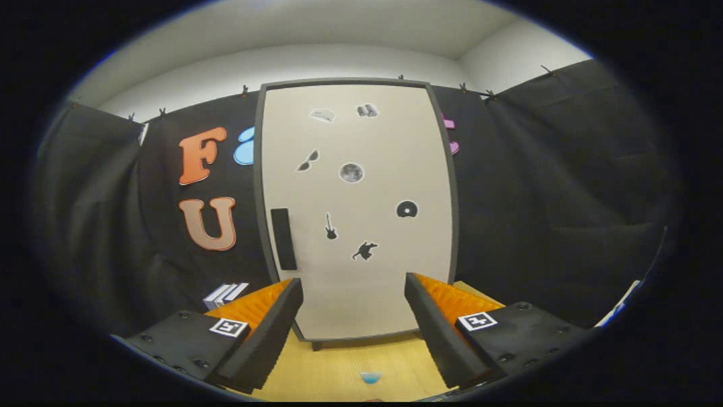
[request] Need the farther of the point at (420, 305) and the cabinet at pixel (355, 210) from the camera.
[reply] cabinet at pixel (355, 210)
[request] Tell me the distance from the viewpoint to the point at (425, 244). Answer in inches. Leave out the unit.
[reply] 17.5
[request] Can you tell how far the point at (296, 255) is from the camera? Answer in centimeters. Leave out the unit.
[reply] 41.2
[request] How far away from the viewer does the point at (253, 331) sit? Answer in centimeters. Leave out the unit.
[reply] 7.2
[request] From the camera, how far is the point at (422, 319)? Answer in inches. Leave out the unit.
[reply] 4.1
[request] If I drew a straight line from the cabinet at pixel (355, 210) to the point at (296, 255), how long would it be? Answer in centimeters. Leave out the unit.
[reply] 15.8
